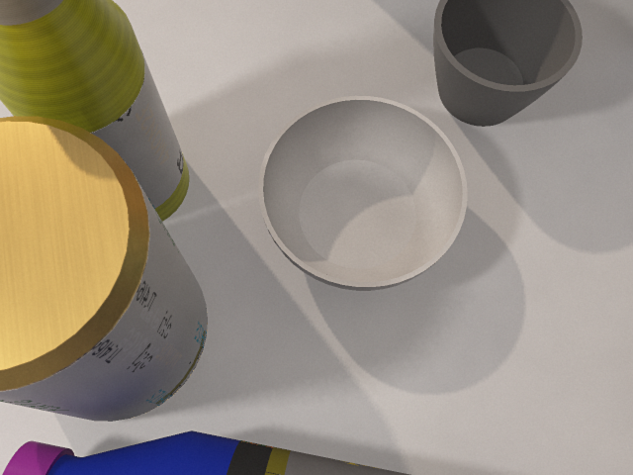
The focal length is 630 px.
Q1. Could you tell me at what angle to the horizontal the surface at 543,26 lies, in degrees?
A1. 78 degrees

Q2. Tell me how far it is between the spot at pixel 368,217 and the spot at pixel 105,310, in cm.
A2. 14.6 cm

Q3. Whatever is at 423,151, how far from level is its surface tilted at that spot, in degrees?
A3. 64 degrees

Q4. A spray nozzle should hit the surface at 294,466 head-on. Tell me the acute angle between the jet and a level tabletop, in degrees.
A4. 33 degrees

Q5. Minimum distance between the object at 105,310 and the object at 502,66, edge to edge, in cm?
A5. 12.9 cm

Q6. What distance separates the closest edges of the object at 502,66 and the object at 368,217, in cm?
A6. 1.8 cm

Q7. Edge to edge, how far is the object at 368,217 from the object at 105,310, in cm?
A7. 3.3 cm

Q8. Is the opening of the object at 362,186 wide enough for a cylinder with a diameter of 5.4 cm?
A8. Yes

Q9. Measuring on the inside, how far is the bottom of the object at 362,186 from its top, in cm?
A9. 2.8 cm

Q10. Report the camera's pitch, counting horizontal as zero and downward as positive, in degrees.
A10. 70 degrees

